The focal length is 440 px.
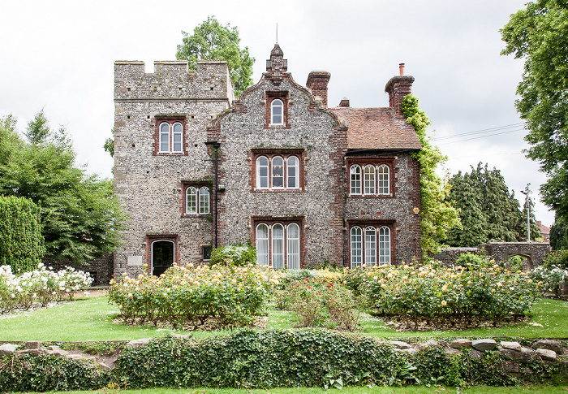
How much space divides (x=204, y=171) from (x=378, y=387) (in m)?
16.1

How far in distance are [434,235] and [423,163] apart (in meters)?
4.34

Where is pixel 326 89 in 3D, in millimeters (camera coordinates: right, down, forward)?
(2181, -5482, 22641)

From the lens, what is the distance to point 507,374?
8117 mm

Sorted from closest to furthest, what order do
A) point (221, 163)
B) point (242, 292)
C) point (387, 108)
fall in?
point (242, 292) → point (221, 163) → point (387, 108)

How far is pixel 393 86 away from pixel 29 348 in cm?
2086

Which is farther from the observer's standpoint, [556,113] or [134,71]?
[134,71]

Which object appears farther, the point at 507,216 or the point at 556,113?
the point at 507,216

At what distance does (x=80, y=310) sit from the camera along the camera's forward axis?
1307 cm

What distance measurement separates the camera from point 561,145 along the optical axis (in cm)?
1744

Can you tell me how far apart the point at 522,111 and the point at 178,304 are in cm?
1855

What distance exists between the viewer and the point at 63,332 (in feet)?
31.4

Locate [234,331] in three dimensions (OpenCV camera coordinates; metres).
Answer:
(-0.98, 2.63, 8.69)

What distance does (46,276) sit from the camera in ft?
48.4

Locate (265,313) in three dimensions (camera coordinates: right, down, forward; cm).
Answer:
(-43, 275, 1047)

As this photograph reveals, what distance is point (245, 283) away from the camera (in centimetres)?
1025

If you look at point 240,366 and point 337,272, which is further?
point 337,272

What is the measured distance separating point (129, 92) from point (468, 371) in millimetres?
19906

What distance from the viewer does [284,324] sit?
1052 centimetres

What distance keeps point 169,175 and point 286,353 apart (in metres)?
15.5

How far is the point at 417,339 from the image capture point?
28.9ft

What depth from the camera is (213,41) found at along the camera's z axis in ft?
105

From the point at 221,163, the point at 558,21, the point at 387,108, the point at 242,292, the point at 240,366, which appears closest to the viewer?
the point at 240,366
